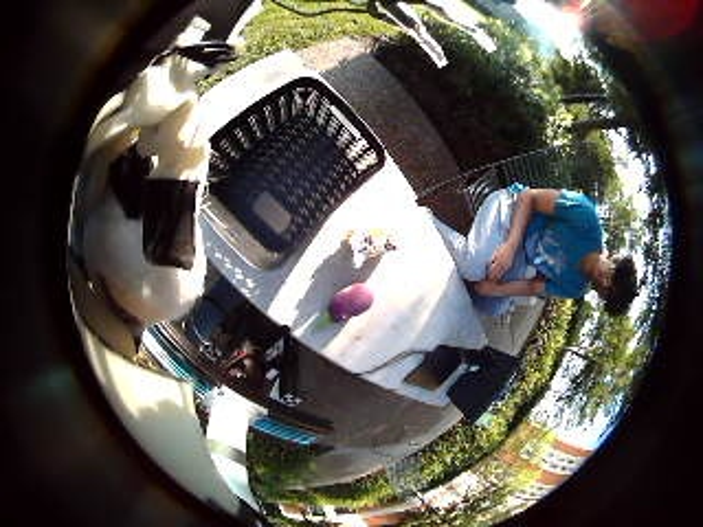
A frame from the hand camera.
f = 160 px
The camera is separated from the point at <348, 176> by 440 mm.
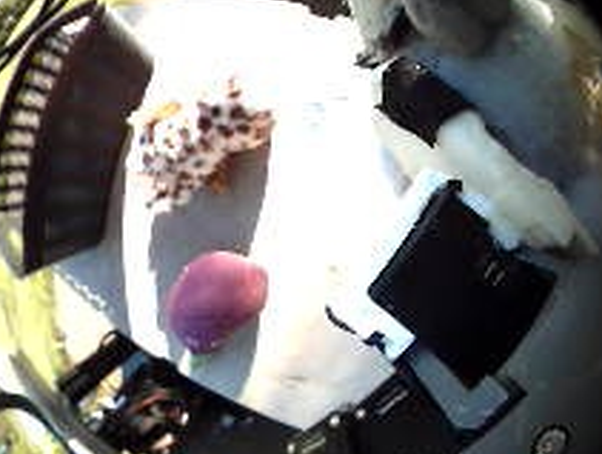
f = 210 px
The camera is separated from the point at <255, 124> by 183 mm.
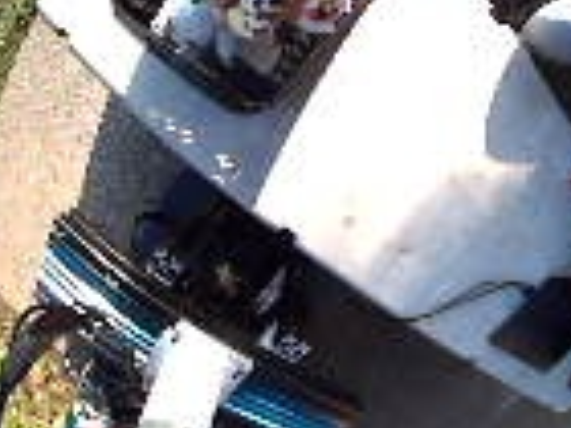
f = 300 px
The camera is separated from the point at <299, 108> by 516 mm.
